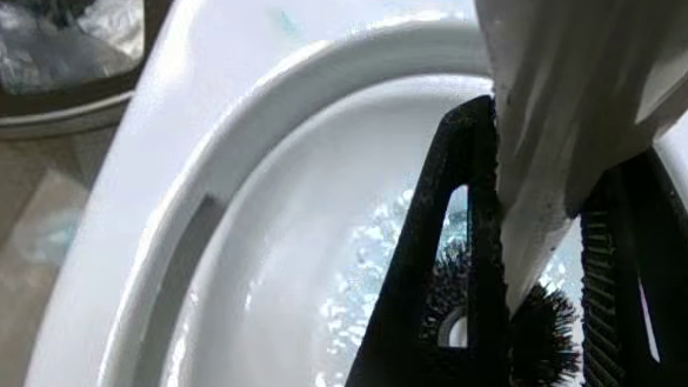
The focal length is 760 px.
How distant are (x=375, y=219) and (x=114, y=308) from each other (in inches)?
7.78

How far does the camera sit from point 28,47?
630 millimetres

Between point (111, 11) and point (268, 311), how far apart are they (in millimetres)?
340

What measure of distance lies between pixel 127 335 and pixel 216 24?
0.563ft

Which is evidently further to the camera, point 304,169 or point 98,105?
point 98,105

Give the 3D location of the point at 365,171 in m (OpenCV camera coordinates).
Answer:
(0.015, -0.015, 0.517)

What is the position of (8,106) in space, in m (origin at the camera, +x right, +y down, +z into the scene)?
(-0.238, -0.063, 0.584)

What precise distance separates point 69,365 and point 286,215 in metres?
0.155

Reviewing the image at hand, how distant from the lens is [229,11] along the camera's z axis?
0.431 meters

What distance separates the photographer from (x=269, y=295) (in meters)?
0.506

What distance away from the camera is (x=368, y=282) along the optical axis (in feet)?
1.788

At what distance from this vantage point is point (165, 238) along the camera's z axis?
1.367 feet

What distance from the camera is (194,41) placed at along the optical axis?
1.413 ft

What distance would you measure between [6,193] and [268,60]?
0.531 m

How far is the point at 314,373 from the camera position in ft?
1.696

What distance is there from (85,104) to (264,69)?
0.202 m

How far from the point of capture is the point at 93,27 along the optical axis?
67.9cm

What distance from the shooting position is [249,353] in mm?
495

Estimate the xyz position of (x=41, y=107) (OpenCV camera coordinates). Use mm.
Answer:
(-213, -62, 576)
